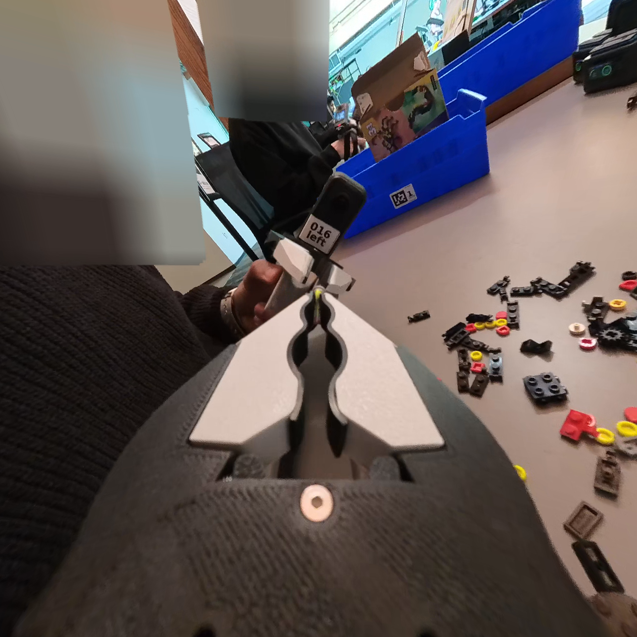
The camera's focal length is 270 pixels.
What is the depth value of the spot at pixel <625, 606>, in cm? Roughly is fine. The depth is 10 centimeters.
Range to the spot at pixel <296, 286>, in cm? Roughly is fine. It's about 22 centimeters away.
Has the spot at pixel <559, 342> got more than 9 centimeters of space between it and the camera? Reply YES or NO. YES
Find the distance between the spot at pixel <385, 412> and the spot at pixel <296, 286>. In cm, please. Roughly is fine. 16 centimeters
How far is the spot at pixel <572, 376> from the spot at pixel <430, 552>, in cm? Roughly is fine. Straight line: 19 centimeters.
Tell me how far it is between the spot at pixel <625, 606> and the spot at pixel <458, 465>. In cm, please. Roughly is fine. 13 centimeters
